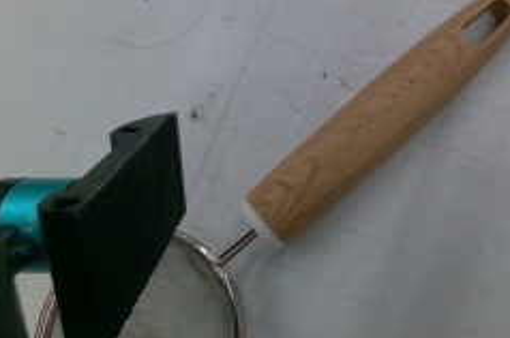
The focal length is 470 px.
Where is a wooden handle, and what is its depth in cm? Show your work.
Position in the image: (403, 97)
Opposite edges: (366, 88), (409, 137)
Apparent size = √((409 - 366)² + (137 - 88)²) = 65 px
True size ≈ 2.1 cm
Depth = focal length · true size / apparent size = 470 · 2.1 / 65 = 15.2 cm
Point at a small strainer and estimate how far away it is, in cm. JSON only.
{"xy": [181, 336], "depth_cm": 15.7}
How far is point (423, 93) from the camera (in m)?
0.155
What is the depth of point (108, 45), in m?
0.192
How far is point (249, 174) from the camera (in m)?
0.170
